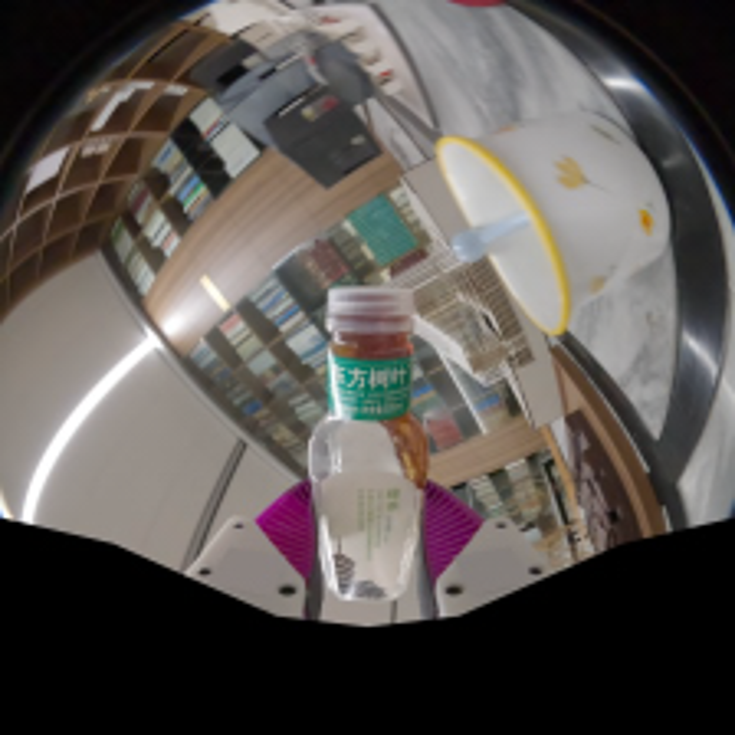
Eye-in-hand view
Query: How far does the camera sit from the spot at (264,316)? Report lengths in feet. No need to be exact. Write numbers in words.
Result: Seven feet
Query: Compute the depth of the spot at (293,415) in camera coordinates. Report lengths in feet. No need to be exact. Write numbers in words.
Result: Nine feet
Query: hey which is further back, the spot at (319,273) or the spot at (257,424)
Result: The spot at (257,424)
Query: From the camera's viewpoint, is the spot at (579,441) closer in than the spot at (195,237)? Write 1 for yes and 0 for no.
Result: 1
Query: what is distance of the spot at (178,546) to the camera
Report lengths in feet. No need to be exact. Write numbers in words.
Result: Five feet
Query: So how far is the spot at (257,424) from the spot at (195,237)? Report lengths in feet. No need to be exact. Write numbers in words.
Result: Six feet
